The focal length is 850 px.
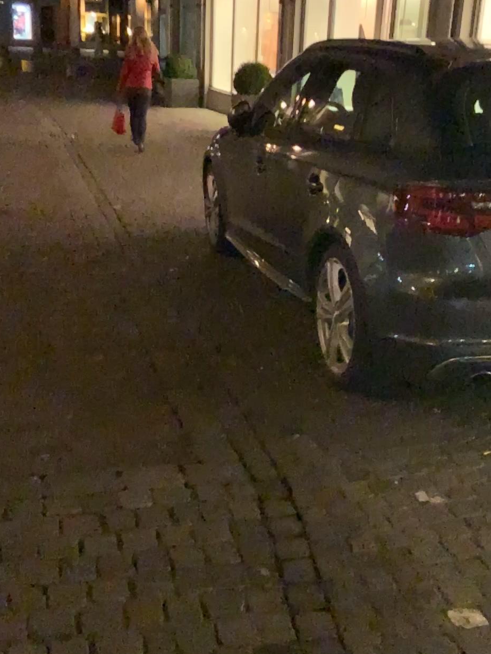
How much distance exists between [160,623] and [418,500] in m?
0.99

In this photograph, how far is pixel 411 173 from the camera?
304 centimetres

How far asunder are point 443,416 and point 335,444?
0.50m

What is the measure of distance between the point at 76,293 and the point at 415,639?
10.7 ft

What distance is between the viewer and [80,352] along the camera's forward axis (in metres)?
3.88

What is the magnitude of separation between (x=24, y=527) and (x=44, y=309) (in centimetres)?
219

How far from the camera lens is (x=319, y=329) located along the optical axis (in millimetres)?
3787

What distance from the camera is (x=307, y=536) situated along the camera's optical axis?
8.16 feet

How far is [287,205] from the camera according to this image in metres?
4.16

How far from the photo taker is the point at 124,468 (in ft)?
9.27

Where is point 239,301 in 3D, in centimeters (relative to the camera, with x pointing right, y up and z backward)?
(-3, 15, -482)

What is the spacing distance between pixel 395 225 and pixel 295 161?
41.7 inches

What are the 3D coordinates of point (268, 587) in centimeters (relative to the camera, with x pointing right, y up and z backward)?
(6, -70, -224)

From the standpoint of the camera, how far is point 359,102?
3.61 m

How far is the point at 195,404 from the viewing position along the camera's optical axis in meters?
3.37

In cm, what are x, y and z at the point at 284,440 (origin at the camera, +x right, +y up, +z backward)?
(14, -42, -308)

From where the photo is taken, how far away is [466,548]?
2.41 m
